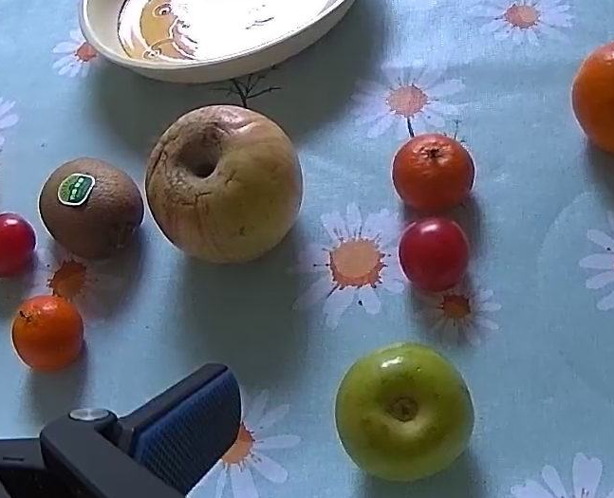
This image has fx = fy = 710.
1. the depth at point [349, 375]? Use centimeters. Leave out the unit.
25.2
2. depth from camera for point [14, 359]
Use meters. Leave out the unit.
0.338
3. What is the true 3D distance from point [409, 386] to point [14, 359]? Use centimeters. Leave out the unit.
20.9
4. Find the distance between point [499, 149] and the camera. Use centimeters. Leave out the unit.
34.4
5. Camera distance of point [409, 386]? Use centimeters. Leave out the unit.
24.3
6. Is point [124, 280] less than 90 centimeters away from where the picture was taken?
Yep.
